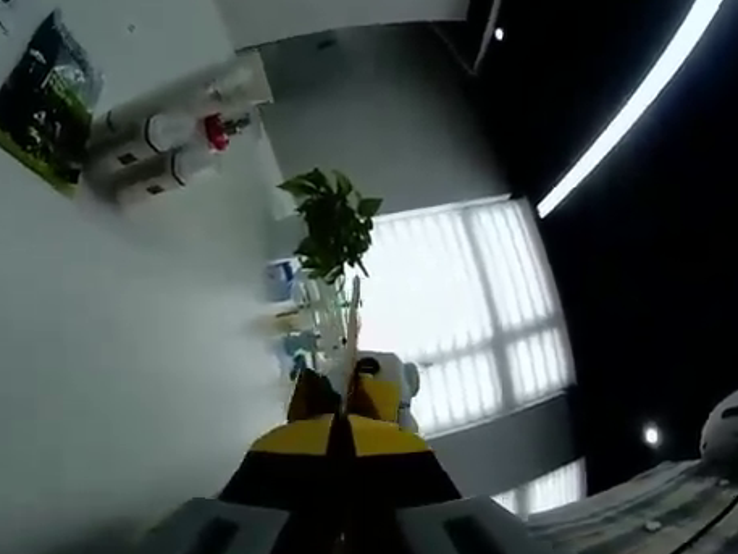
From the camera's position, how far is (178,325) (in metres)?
0.37

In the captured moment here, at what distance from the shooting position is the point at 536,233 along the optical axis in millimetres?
2683

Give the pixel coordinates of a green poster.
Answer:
(44, 96)

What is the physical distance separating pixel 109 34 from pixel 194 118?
0.21 m

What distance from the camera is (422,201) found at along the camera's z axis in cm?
264.9

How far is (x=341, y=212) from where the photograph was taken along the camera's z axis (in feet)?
3.46

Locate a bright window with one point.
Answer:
[473,310]

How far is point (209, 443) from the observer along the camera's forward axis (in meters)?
0.37

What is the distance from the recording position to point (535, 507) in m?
2.14

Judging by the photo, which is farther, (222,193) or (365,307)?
(365,307)

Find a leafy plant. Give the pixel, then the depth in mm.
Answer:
(331, 220), 1039 mm

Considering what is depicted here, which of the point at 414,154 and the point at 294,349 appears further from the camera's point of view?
the point at 414,154

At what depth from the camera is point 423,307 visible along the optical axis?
8.199ft

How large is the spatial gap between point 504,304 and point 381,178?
1396 millimetres

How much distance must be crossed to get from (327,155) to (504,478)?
2996 mm

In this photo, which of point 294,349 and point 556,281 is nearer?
point 294,349

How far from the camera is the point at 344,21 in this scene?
2220 mm

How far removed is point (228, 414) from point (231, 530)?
483 mm

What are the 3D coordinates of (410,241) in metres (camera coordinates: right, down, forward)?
(0.325, -0.270, 2.610)

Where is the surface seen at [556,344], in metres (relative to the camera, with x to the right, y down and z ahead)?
(1.546, 0.564, 2.471)
